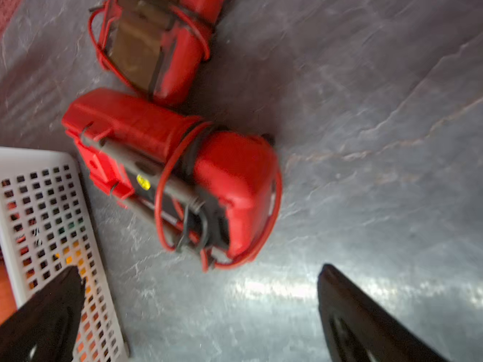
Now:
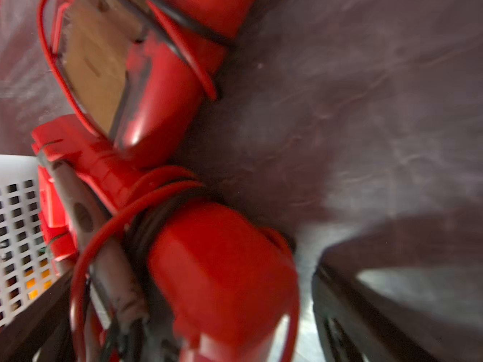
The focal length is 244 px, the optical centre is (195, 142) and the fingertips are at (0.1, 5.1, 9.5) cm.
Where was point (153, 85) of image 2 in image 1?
[178, 52]
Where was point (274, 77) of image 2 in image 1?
[236, 45]
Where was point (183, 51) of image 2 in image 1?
[195, 30]
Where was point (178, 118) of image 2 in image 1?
[190, 72]
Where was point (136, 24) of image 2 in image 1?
[164, 21]
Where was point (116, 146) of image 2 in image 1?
[155, 94]
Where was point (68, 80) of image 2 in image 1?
[114, 64]
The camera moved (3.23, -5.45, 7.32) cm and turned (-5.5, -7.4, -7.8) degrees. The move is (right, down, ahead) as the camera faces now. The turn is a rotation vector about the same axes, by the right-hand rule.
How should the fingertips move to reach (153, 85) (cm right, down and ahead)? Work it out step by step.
In image 1: (178, 52)
Lens distortion: small
With the camera's turn undone = (178, 52) rotated by (5.5, 7.4, 7.8) degrees = (224, 25)
Disparity in x = 224 - 153 = 71 px
Pixels from centre = 224 - 195 = 29 px
Depth = (focal length * move right - pixels from centre * move ahead) / disparity = (244 * 3.23 - 29 * 7.32) / 71 = (788.12 - 212.28) / 71 = 575.84 / 71 = 8.1 cm
Right of the camera = (x - centre x) * depth / focal length = (153 - 195) * 8.1 / 244 = -1.4 cm
Down from the camera = (y - centre y) * depth / focal length = (85 - 142) * 8.1 / 244 = -1.9 cm
From the fingertips = (right, down, depth) - fingertips = (-1.4, -1.9, 8.1) - (0.1, 5.1, 9.5) = (-1.5, -7.0, -1.4) cm
If I closed now, would that point be between the fingertips? no
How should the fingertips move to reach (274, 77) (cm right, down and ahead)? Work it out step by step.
In image 1: (236, 45)
Lens distortion: small, but non-square pixels can throw off triangulation
Depth ~ 9.6 cm
Right of the camera ~ 3.1 cm
Down from the camera ~ -2.4 cm
From the fingertips = (right, down, depth) - fingertips = (3.1, -2.4, 9.6) - (0.1, 5.1, 9.5) = (3.0, -7.5, 0.1) cm
If I closed now, would that point be between the fingertips? no
